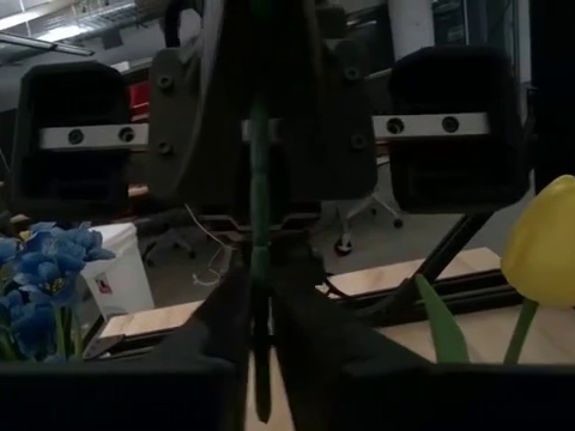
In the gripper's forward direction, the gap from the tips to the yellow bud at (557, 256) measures 2 centimeters.
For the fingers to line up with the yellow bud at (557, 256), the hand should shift 10 centimeters right.
